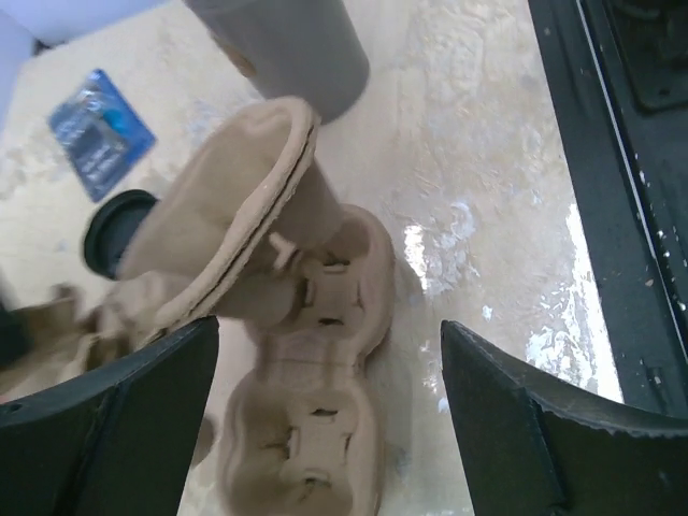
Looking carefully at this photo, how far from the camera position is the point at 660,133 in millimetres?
286

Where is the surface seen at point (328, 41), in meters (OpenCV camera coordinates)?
(-0.018, -0.175, 0.332)

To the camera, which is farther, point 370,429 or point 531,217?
point 531,217

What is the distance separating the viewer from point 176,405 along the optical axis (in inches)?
4.41

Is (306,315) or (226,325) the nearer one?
(306,315)

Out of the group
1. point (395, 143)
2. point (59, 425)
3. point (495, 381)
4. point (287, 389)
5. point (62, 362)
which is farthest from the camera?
point (395, 143)

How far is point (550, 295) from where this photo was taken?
28.2 cm

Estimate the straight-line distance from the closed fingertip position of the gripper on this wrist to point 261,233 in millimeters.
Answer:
41

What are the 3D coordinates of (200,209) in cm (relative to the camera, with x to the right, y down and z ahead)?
(-7.2, -2.5, 20.1)

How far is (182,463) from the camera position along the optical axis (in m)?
0.116

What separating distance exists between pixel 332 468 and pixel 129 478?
20.0 centimetres

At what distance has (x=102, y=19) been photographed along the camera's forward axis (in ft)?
2.091

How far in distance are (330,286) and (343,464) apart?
123mm

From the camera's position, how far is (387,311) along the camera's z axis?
262 mm

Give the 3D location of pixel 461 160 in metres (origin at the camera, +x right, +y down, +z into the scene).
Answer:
(0.089, -0.081, 0.336)

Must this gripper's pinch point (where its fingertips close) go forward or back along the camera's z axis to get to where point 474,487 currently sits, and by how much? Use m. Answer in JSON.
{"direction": "back", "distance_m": 0.038}

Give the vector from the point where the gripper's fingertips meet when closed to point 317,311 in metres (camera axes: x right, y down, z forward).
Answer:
(-0.017, 0.013, 0.167)

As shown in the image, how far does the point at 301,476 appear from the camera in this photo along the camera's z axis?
27.1 centimetres

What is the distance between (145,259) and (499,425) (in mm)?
165

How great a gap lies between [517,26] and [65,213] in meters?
0.520

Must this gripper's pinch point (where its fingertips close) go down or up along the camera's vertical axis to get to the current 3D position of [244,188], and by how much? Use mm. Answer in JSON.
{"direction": "up", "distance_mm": 59}

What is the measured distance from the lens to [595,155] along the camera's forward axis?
302 mm

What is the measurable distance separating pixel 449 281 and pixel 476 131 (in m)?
0.127

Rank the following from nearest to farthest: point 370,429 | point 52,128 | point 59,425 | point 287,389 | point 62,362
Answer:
point 59,425 → point 62,362 → point 370,429 → point 287,389 → point 52,128

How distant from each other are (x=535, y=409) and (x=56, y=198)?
0.590 metres

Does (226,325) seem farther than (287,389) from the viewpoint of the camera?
Yes

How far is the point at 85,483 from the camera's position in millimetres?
73
